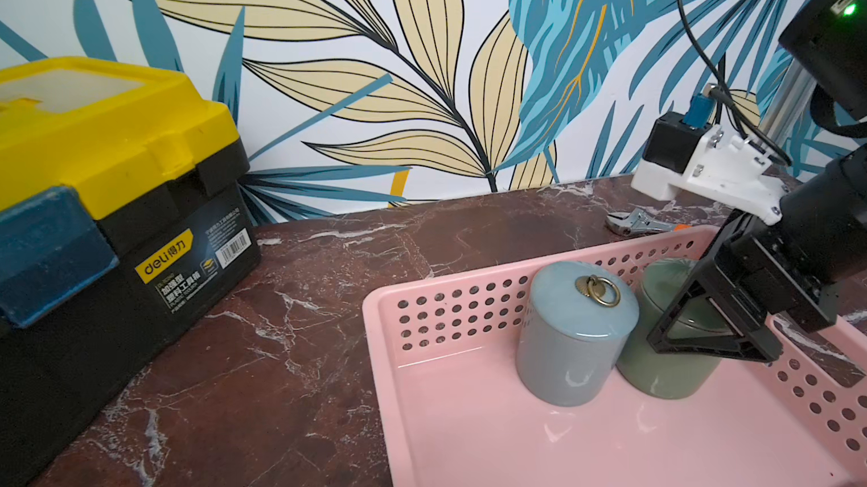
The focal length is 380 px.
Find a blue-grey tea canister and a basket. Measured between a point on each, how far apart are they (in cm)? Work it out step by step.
Blue-grey tea canister: pixel (582, 308), depth ≈ 26.8 cm
Basket: pixel (844, 483), depth ≈ 28.4 cm
Gap in the image plane ≈ 23.4 cm
Depth gap = 28.4 − 26.8 = 1.6 cm
Total distance = √(gap in the image plane² + depth gap²) = √(23.4² + 1.6²) = 23.5 cm
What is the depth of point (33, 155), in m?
0.225
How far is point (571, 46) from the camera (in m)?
0.510
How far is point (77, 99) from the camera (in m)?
0.271
